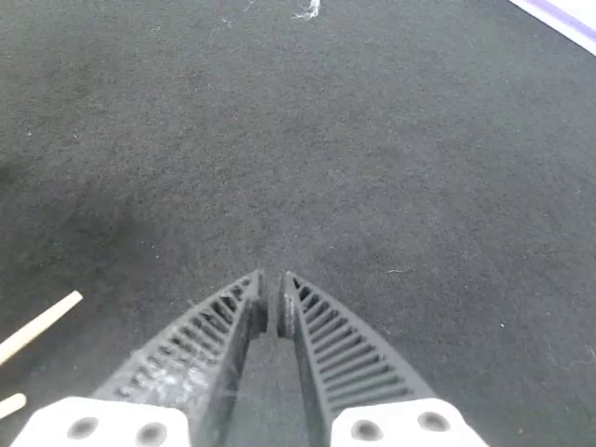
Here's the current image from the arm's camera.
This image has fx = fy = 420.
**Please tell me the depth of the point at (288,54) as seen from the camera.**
Roughly 25.6 centimeters.

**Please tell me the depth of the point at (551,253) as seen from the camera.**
Roughly 18.5 centimeters.

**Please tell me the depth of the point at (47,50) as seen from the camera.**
Roughly 27.4 centimeters.

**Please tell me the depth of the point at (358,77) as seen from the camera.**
Roughly 24.2 centimeters.

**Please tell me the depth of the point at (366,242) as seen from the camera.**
Roughly 19.3 centimeters.

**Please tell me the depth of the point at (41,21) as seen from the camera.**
Roughly 28.9 centimeters.

